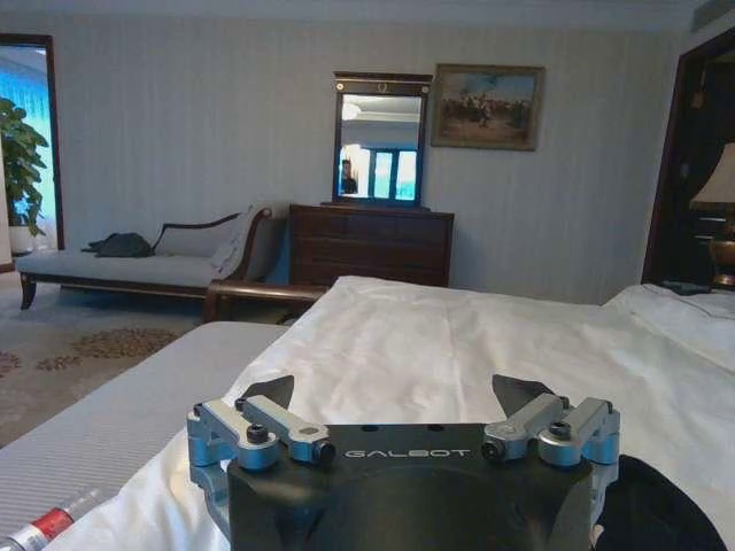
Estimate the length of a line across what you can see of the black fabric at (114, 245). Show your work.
True size ≈ 47.9 cm
Edges: (89, 245), (149, 245)
Size in pixels = 149 − 89 = 60 px
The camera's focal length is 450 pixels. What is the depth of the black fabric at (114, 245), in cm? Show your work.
Distance = focal length × true size ÷ size in pixels = 450 × 47.9 ÷ 60 = 359.2 cm
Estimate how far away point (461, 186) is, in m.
3.49
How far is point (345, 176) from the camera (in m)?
3.51
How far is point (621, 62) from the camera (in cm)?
324.4
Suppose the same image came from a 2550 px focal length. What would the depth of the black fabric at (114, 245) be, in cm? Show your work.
Distance = focal length × true size ÷ size in pixels = 2550 × 47.9 ÷ 60 = 2035.8 cm
